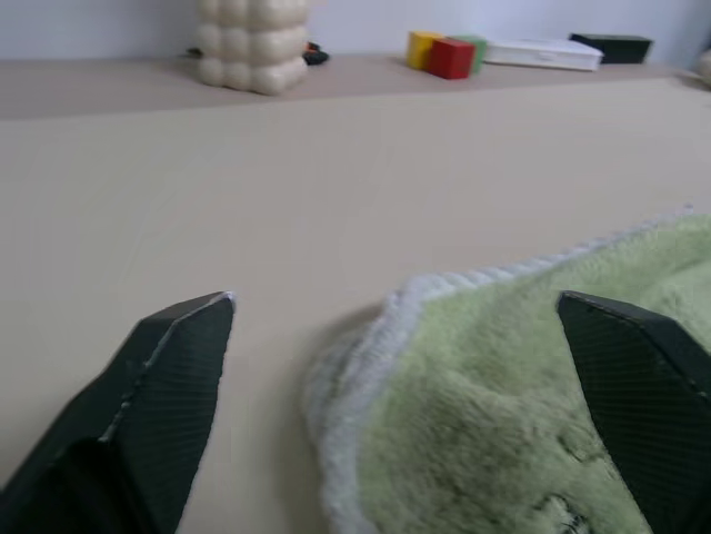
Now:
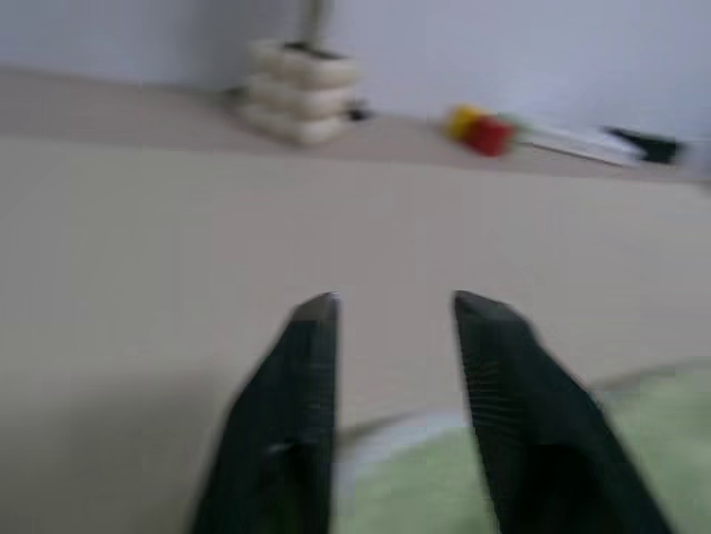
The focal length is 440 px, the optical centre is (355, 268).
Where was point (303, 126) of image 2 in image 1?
[262, 72]
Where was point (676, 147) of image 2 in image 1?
[638, 44]
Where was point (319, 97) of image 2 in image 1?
[272, 38]
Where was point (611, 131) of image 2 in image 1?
[576, 38]
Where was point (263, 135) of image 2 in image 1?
[224, 89]
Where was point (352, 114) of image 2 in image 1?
[311, 57]
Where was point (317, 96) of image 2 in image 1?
[270, 37]
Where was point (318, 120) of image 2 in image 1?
[276, 64]
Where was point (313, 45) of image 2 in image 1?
out of view
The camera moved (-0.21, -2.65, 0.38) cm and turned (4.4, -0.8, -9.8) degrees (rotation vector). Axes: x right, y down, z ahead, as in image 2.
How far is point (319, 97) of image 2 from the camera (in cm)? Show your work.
Match in image 1: (272, 38)
Lens distortion: small
Without the rotation = (272, 38) rotated by (-4.4, 0.8, 9.8) degrees = (317, 70)
Shift in y = 70 - 97 = -27 px
Pixels from centre = 70 - 268 = -198 px
Depth = (focal length × move down - pixels from centre × move ahead) / shift = (440 × (-2.65) - (-198) × 0.38) / (-27) = (-1166 - (-75.24)) / (-27) = -1090.76 / (-27) = 40.4 cm
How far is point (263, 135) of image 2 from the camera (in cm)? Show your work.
Match in image 1: (224, 89)
Lens distortion: small
Without the rotation = (224, 89) rotated by (-4.4, 0.8, 9.8) degrees = (263, 109)
Shift in y = 109 - 135 = -26 px
Pixels from centre = 109 - 268 = -159 px
Depth = (focal length × move down - pixels from centre × move ahead) / shift = (440 × (-2.65) - (-159) × 0.38) / (-26) = (-1166 - (-60.42)) / (-26) = -1105.58 / (-26) = 42.5 cm
